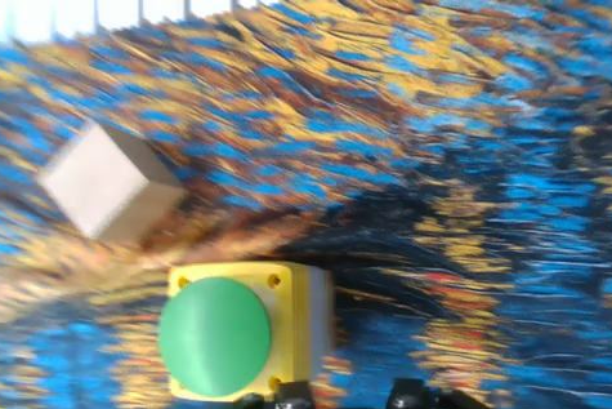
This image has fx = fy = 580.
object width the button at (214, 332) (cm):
6
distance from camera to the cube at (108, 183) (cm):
40
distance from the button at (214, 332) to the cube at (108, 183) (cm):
17
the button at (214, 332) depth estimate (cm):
29
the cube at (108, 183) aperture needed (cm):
8
